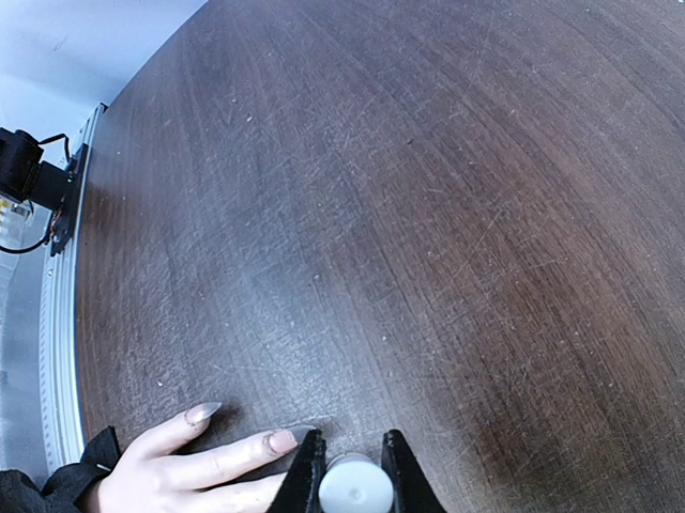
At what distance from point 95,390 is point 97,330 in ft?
0.18

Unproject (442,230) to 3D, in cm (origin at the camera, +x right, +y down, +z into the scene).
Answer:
(4.1, -1.0, 15.2)

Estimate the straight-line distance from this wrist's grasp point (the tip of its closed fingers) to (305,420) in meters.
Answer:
0.07

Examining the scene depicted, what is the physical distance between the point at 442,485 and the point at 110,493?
7.76 inches

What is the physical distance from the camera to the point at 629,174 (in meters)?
0.12

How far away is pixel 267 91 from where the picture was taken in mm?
250

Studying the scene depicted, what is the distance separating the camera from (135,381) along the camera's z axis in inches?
8.83

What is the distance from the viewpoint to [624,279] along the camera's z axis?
10.9 centimetres

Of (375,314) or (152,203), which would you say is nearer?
(375,314)

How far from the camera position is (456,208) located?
152mm

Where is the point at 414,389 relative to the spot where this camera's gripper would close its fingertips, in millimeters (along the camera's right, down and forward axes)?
(25, -1, 44)

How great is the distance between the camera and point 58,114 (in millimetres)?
506

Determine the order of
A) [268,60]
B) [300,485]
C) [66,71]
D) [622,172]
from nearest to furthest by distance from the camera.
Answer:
[300,485]
[622,172]
[268,60]
[66,71]

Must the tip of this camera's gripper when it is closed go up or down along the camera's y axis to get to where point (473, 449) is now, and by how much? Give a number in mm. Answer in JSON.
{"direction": "down", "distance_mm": 19}

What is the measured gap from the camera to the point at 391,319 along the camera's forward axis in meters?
0.15

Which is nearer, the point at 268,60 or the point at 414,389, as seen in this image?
the point at 414,389

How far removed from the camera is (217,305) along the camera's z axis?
0.665 feet

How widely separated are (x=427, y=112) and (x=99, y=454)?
0.35 m

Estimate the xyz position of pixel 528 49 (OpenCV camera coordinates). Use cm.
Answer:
(9.7, -11.0, 15.6)

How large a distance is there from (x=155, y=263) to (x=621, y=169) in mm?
294

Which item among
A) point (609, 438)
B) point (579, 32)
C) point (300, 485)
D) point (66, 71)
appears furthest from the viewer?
point (66, 71)

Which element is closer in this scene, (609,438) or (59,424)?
(609,438)

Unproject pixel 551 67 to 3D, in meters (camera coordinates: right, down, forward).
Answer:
(0.103, -0.094, 0.147)

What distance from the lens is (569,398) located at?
107 millimetres

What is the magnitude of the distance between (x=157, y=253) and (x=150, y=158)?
12.4 centimetres

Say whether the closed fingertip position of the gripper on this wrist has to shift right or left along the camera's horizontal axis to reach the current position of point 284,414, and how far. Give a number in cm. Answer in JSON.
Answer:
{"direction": "left", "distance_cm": 3.2}

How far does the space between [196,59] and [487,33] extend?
1.064ft
